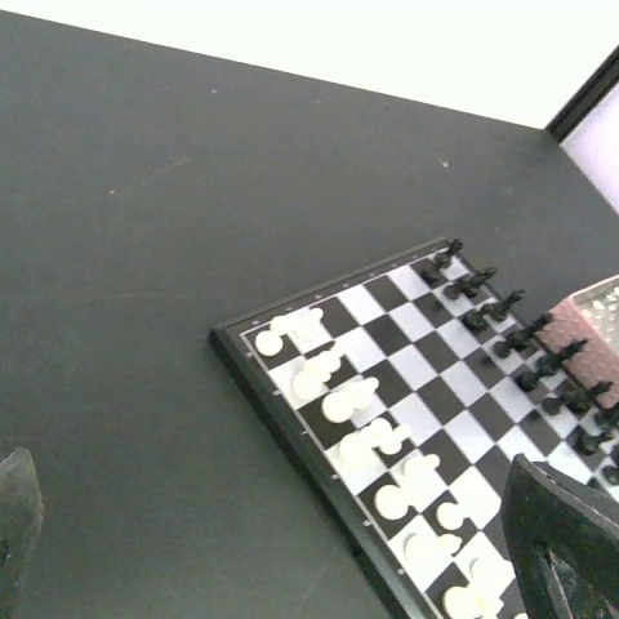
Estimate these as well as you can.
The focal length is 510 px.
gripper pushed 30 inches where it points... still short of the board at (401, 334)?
No

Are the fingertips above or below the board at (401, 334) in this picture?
Below

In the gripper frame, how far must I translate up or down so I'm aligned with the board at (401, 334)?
Down 4.6 inches

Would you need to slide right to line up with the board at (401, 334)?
Yes

